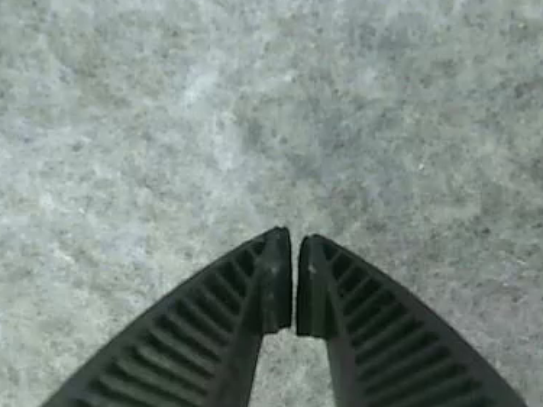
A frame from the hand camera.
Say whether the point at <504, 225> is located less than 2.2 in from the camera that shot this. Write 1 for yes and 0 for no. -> 0
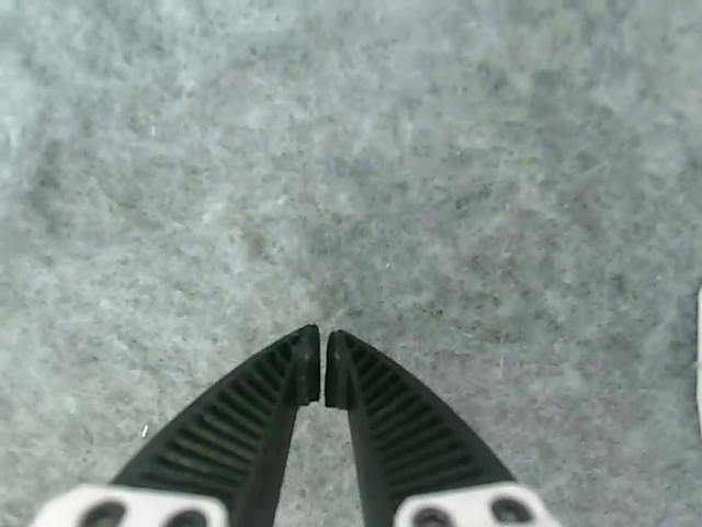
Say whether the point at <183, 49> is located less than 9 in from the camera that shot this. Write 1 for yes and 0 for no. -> 1
